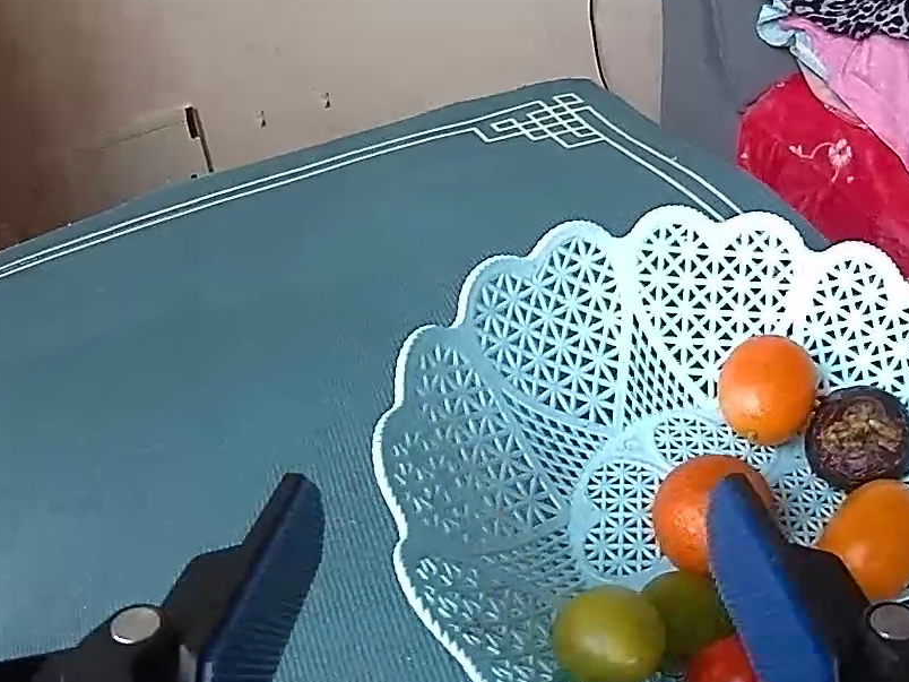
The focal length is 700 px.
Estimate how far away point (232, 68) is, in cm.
125.1
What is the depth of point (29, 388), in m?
0.288
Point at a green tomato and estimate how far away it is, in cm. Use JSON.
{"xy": [607, 632], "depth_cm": 15.8}
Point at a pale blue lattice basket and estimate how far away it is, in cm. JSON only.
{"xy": [531, 428], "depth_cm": 24.4}
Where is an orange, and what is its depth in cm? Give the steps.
Position in the image: (771, 377)
Edges: (743, 436), (791, 340)
Apparent span = √((791 − 743)² + (436 − 340)²) = 107 px
Physical span ≈ 3.9 cm
Depth = focal length × physical span ÷ apparent span = 700 × 3.9 ÷ 107 = 25.5 cm
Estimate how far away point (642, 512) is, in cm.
22.7
